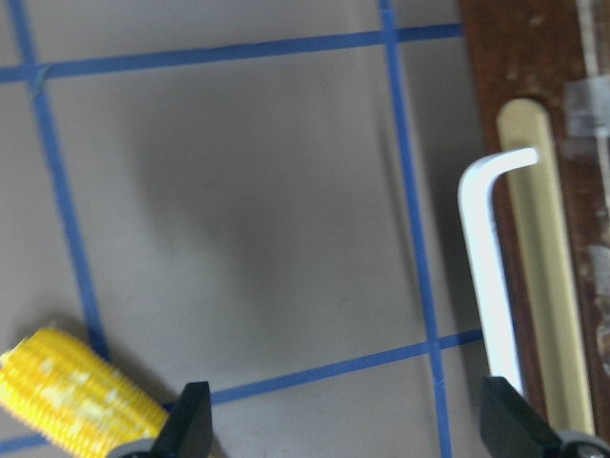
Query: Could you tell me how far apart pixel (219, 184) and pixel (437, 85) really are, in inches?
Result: ~7.2 in
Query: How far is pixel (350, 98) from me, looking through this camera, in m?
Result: Around 0.324 m.
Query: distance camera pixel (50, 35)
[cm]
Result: That's 27.8 cm.
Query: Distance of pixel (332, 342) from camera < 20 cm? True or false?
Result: False
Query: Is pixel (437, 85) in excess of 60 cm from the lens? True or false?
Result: False
